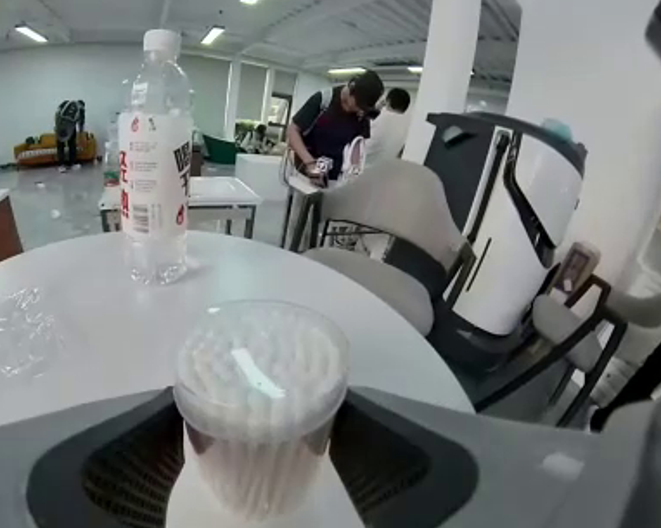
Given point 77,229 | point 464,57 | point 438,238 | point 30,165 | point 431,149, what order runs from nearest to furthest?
point 438,238, point 431,149, point 464,57, point 77,229, point 30,165

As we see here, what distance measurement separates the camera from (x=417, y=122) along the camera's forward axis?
5.414ft

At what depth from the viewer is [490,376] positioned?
117.6 centimetres

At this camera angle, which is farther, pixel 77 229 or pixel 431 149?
pixel 77 229

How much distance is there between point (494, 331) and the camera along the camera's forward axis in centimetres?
110.8

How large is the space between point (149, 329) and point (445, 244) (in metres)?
0.84

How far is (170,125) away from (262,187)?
151.25 inches

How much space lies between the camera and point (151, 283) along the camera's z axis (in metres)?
0.22

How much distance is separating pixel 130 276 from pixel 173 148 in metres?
0.15

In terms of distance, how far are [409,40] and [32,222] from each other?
5.96 metres

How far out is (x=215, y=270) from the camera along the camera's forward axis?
0.900 feet

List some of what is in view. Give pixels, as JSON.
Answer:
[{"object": "container", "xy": [258, 404]}]

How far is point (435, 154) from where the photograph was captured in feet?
3.87

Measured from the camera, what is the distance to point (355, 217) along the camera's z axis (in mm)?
992

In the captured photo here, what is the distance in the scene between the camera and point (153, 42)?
13.4 centimetres

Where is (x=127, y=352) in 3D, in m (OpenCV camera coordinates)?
(-0.145, 0.067, 0.148)

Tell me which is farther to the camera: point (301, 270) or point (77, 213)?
point (77, 213)

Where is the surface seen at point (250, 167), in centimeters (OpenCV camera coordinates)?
(-112.5, -142.8, 353.7)
